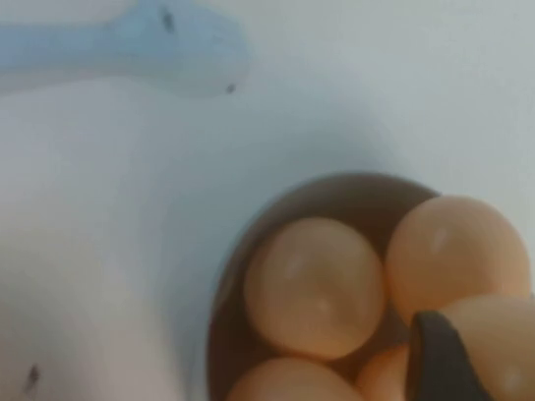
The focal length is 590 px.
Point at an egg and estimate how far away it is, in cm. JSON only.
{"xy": [455, 250], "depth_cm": 17.0}
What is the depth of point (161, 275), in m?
0.195
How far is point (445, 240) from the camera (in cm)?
17.1
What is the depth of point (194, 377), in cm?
18.5
